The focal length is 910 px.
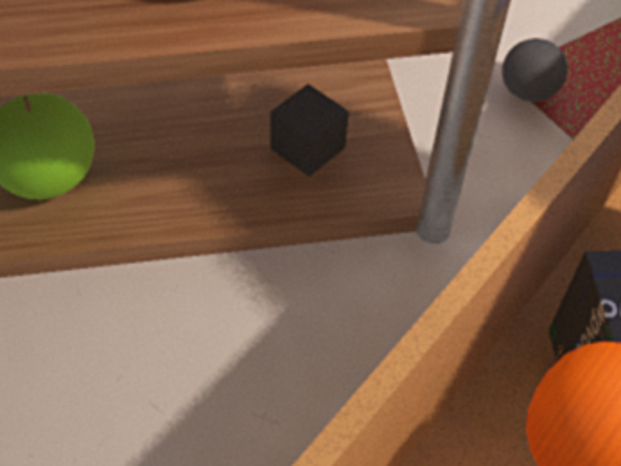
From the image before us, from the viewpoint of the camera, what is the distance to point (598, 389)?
0.34 metres

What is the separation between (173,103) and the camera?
0.56 meters

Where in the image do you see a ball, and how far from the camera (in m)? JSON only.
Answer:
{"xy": [533, 69], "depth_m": 0.558}

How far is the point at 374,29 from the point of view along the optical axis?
399mm

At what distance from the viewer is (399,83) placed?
23.45 inches

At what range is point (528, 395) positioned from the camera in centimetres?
46.4

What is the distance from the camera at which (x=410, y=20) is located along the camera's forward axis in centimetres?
40.4

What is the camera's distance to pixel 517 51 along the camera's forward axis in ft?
1.85

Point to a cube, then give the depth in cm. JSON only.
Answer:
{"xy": [307, 129], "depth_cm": 50.5}

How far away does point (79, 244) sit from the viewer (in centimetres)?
49.2
